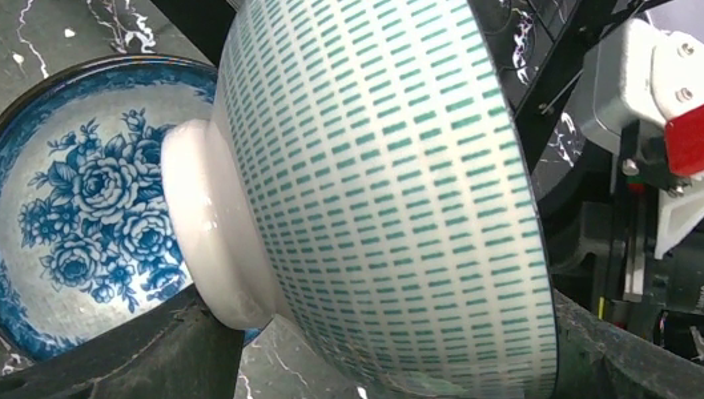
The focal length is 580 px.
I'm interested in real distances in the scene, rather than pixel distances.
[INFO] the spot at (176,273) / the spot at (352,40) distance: 7.7 inches
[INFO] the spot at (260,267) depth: 4.1 inches
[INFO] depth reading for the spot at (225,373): 5.1 inches
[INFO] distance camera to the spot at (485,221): 3.2 inches
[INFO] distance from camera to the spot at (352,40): 3.4 inches
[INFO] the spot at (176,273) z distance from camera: 10.1 inches
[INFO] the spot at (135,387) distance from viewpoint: 3.3 inches
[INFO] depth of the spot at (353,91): 3.3 inches
